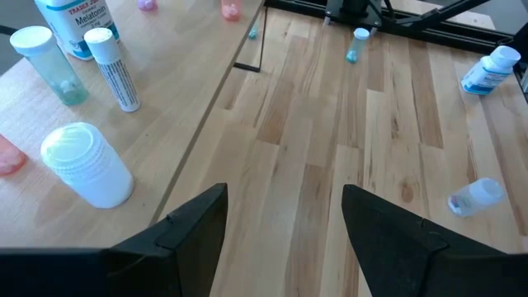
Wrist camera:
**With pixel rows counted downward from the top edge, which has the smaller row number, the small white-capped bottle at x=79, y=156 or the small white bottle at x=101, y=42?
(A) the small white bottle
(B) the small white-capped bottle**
A

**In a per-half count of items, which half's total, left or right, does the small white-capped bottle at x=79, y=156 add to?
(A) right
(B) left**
B

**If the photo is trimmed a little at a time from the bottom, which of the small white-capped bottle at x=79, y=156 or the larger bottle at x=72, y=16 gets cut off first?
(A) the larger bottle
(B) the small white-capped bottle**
B

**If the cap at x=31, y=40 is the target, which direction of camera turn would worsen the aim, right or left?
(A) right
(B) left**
A

